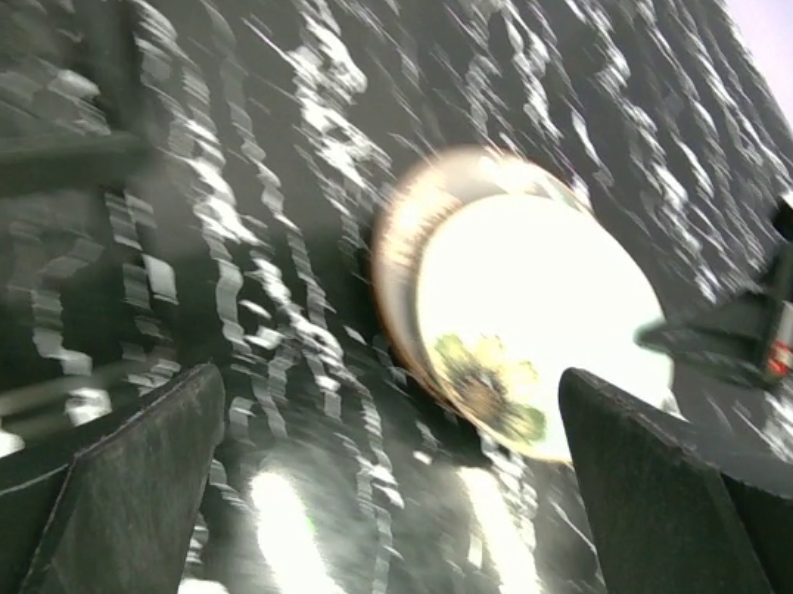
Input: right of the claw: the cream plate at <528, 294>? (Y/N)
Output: Y
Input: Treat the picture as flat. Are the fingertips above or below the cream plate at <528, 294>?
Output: below
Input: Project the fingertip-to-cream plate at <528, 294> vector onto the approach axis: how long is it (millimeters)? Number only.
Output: 204
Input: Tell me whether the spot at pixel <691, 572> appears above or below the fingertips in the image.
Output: below
